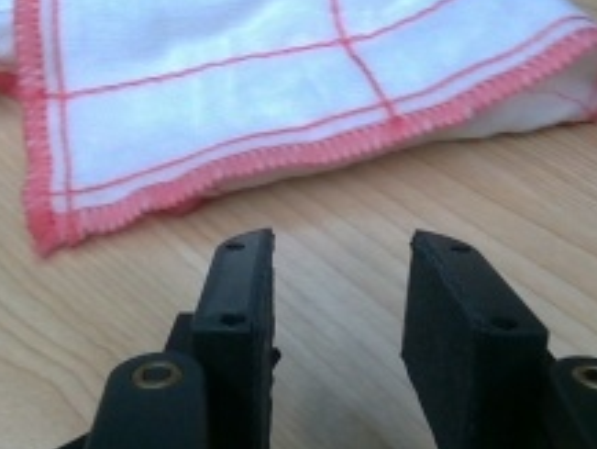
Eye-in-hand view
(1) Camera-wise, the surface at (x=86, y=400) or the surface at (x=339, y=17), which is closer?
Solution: surface at (x=86, y=400)
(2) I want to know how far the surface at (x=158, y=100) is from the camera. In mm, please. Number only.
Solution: 159
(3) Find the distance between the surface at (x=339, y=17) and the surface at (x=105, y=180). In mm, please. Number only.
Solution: 79
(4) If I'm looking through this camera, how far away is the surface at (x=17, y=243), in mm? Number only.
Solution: 146
